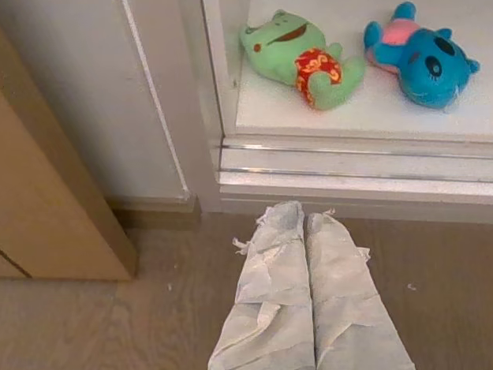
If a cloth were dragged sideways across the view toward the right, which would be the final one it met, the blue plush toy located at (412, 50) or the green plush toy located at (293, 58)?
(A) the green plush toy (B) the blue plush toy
B
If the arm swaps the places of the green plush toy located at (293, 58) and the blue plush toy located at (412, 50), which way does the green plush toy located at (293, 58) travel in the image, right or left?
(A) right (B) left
A
